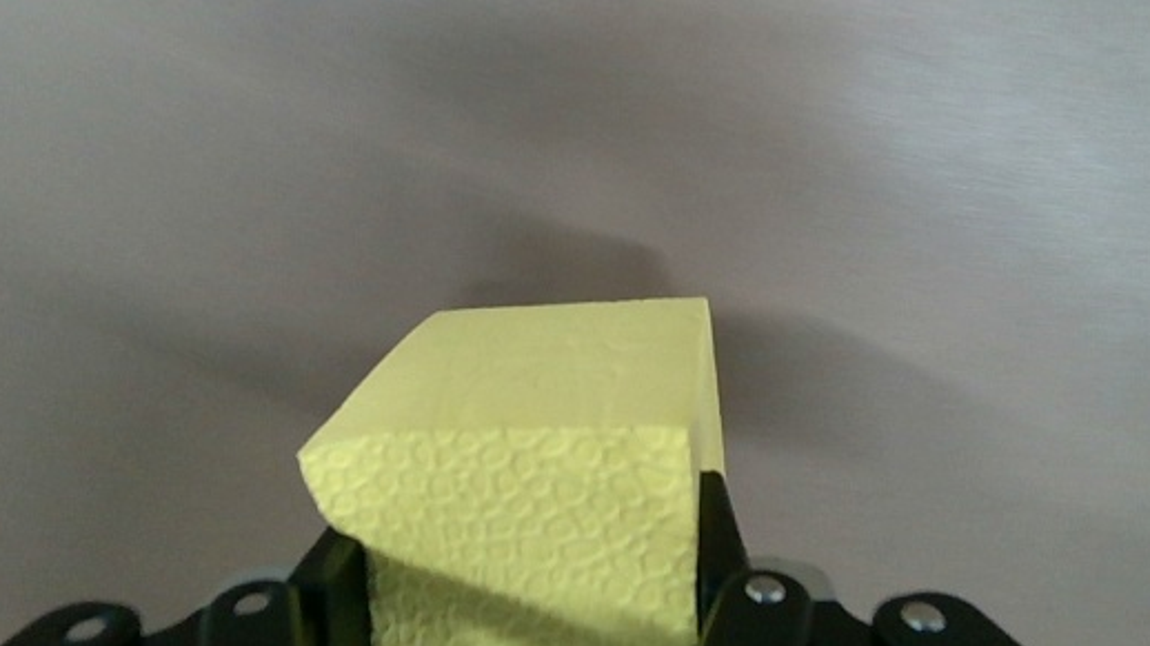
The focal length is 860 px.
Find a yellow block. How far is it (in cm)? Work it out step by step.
Location: (516, 460)
Opposite edges: (337, 529), (696, 510)
Span in the image = sqrt((696 - 337)^2 + (529 - 510)^2) = 360 px
True span: about 5.4 cm
Depth = focal length * true span / span in the image = 860 * 5.4 / 360 = 12.9 cm
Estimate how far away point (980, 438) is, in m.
0.202
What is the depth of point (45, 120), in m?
0.240
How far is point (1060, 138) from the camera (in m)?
0.190
